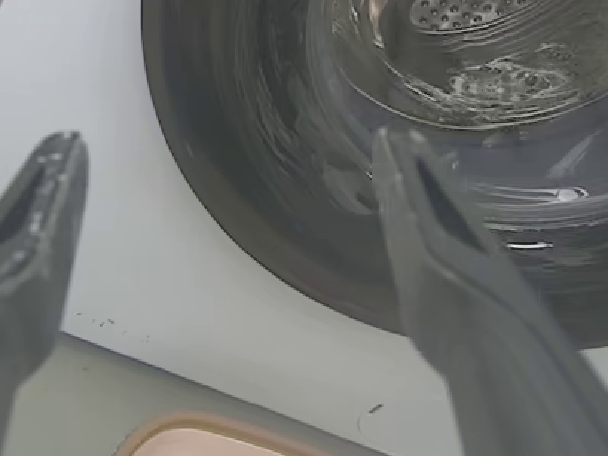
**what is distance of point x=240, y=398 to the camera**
It's about 75.0 centimeters away.

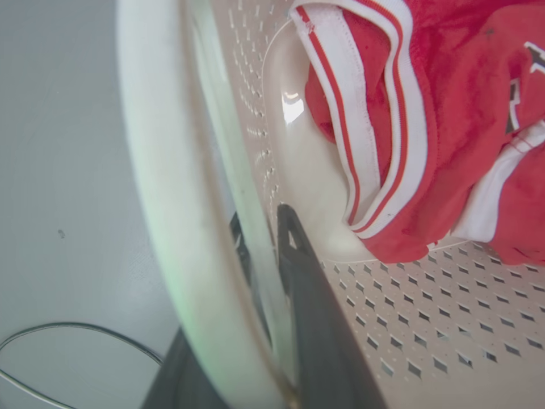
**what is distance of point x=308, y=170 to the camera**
It's about 25.3 centimeters away.

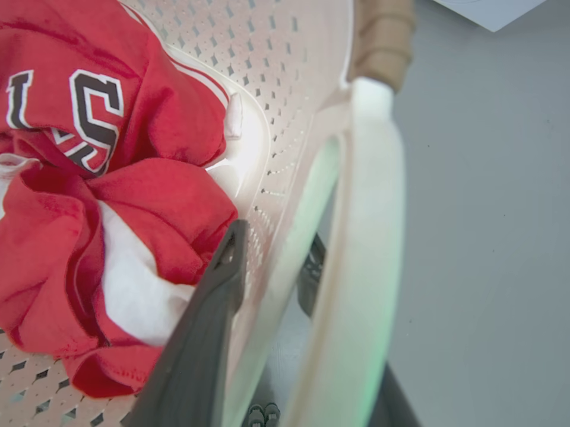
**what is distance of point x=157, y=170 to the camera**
It's about 16.6 centimeters away.

